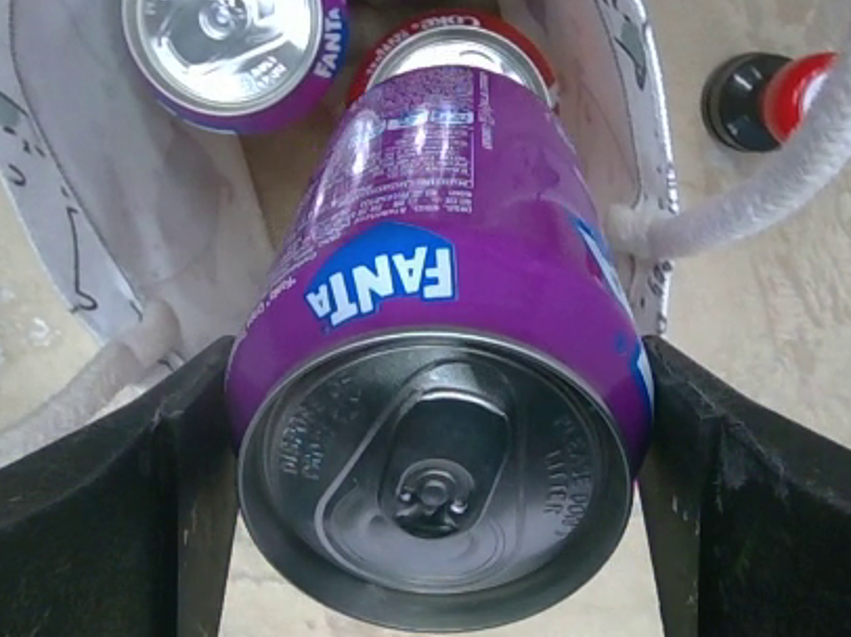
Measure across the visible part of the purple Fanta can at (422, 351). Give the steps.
True size ≈ 5.9 cm
Opposite edges: (229, 375), (633, 326)
Apparent size = √((633 − 229)² + (375 − 326)²) = 407 px
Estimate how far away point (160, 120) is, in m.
0.270
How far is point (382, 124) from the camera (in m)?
0.161
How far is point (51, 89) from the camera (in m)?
0.223
